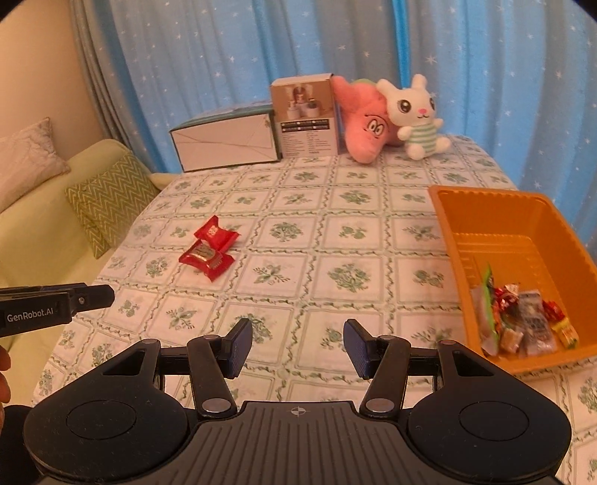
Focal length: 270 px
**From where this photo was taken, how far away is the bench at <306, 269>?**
About 36.9 centimetres

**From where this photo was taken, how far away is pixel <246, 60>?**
About 78.9 centimetres

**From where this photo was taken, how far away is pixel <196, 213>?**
About 51.8 centimetres

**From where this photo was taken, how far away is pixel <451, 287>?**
About 30.3 centimetres

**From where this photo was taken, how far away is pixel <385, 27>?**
About 51.7 centimetres

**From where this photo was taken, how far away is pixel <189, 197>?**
About 57.4 centimetres

